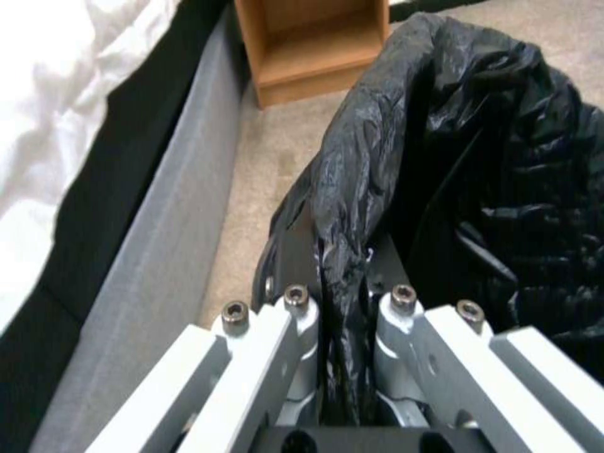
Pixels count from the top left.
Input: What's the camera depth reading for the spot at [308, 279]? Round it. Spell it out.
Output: four inches
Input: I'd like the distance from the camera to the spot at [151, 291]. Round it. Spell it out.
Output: eighteen inches
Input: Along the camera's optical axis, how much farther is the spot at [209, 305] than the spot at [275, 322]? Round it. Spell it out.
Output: twenty-one inches
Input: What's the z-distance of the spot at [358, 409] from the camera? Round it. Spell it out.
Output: four inches
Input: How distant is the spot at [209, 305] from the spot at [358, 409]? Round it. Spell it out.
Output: twenty-two inches
